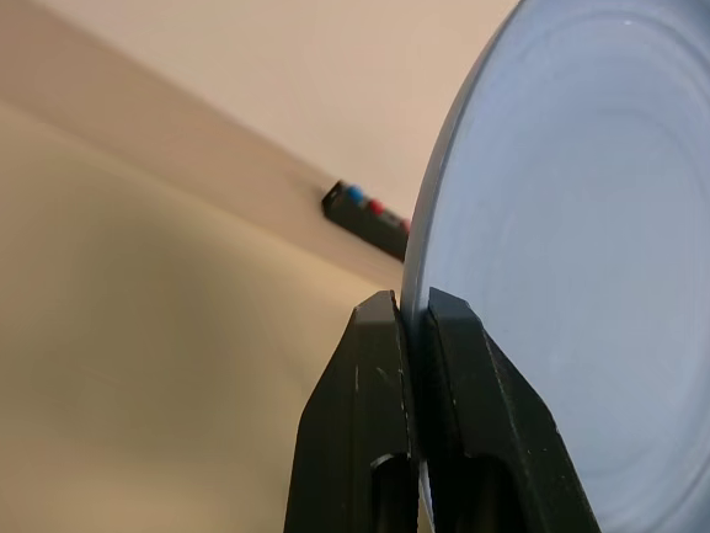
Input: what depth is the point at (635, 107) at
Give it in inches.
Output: 5.6
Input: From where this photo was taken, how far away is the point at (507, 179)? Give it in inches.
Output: 4.7
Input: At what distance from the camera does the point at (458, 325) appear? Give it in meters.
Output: 0.076
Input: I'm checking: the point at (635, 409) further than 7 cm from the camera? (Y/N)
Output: Y
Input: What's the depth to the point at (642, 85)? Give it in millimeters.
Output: 142
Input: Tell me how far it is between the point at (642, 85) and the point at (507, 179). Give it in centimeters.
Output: 6.2
